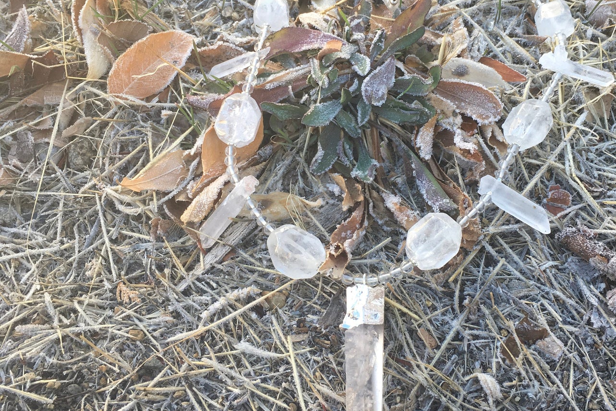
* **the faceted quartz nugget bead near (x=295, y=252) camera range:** 13.8 inches
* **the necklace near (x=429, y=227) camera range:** 13.9 inches
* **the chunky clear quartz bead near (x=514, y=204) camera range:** 14.4 inches
